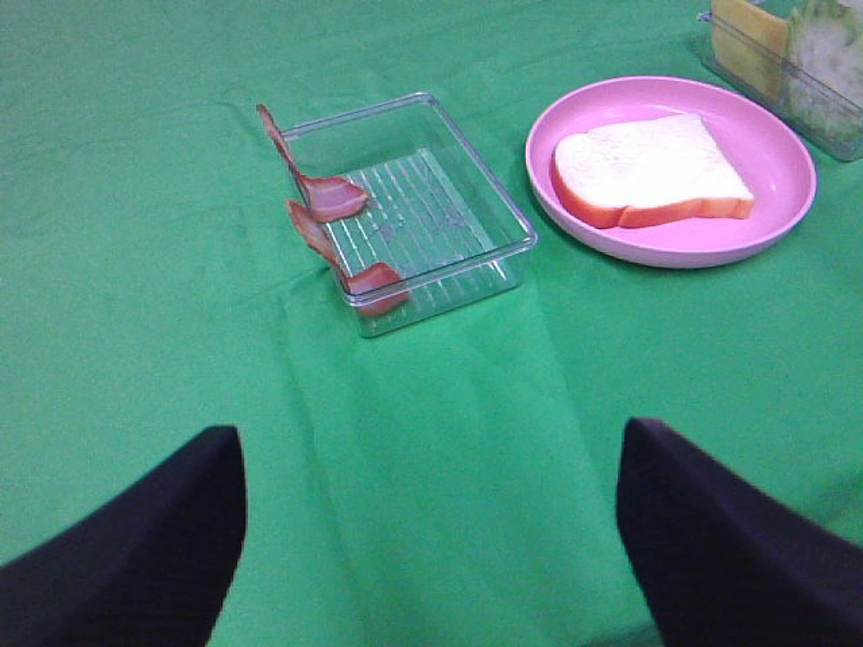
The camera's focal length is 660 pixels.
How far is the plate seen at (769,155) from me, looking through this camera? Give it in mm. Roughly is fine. Around 529 millimeters.
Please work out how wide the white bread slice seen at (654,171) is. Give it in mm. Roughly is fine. Probably around 133 millimeters.
